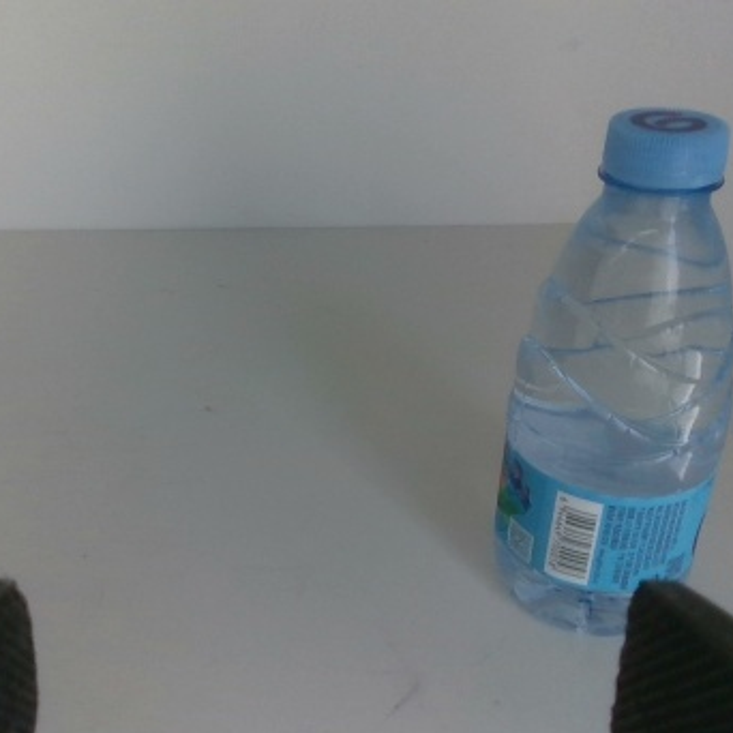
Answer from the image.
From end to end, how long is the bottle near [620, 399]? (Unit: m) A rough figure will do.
0.16 metres.
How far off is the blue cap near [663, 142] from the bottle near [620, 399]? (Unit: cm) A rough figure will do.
7 centimetres.
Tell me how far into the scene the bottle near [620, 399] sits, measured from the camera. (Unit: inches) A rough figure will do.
11 inches.
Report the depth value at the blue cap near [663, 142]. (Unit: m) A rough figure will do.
0.24 metres.
